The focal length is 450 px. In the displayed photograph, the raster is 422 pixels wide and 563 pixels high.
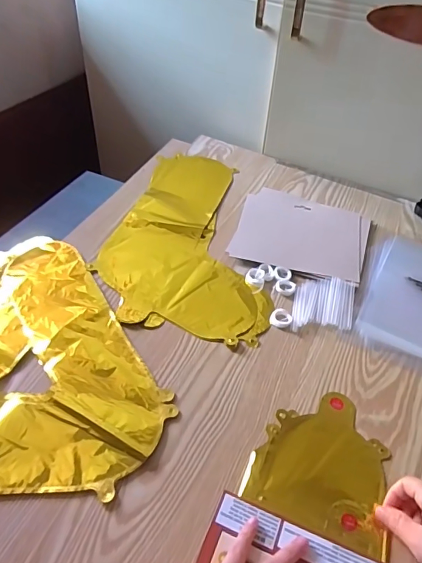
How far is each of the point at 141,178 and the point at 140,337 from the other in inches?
13.64

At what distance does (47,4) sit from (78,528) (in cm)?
113.8

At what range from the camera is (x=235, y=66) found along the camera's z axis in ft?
4.009

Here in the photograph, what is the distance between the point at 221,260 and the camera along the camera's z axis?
2.225 ft

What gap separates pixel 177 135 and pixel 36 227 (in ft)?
2.134

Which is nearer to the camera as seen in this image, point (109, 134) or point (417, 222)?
point (417, 222)

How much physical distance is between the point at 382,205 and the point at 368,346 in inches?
12.86

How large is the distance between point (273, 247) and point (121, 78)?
69.5cm

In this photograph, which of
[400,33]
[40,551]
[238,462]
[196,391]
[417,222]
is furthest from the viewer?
[417,222]

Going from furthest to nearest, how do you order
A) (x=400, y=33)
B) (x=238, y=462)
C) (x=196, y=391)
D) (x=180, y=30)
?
(x=180, y=30), (x=400, y=33), (x=196, y=391), (x=238, y=462)

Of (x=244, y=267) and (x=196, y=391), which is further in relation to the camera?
(x=244, y=267)

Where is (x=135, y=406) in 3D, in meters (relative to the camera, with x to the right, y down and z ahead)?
(-0.085, 0.140, 0.503)

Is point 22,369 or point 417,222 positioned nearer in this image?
point 22,369

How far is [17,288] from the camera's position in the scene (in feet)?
2.028

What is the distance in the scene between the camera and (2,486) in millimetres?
439

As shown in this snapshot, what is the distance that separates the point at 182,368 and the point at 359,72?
1.822 feet

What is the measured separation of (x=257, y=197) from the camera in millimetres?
785

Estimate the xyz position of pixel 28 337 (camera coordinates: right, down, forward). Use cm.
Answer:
(-22.6, 6.9, 55.5)

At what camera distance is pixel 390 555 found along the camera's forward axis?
0.418 m

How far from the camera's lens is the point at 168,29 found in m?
1.112

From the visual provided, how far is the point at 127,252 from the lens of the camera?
0.675 m

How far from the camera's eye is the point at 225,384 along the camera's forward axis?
53.0 cm

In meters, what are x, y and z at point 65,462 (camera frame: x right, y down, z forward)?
(-0.146, 0.183, 0.453)
